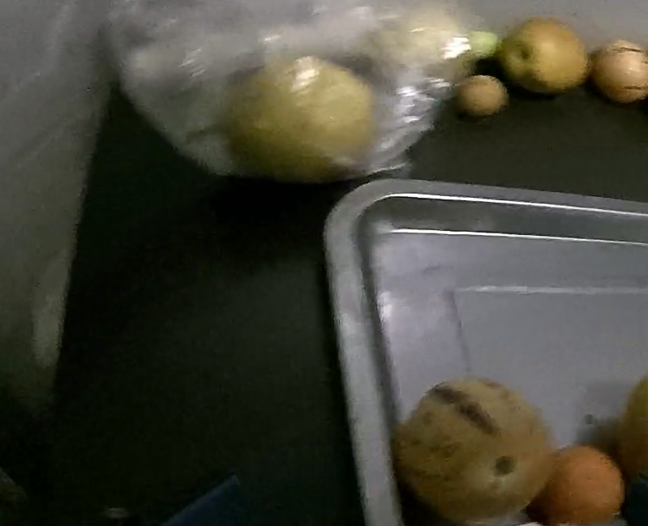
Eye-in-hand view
Point (292,478) lies at roughly two hundred ten millimetres from the camera.
Point (470,82) lies at roughly three hundred forty-eight millimetres from the camera.
Point (185,4) lies at roughly two hundred seventy-two millimetres from the camera.
Point (564,418) lies at roughly two hundred thirty-seven millimetres from the camera.
Point (139,179) lies at roughly two hundred ninety millimetres from the camera.
Point (377,361) lies at roughly two hundred thirty-three millimetres from the camera.
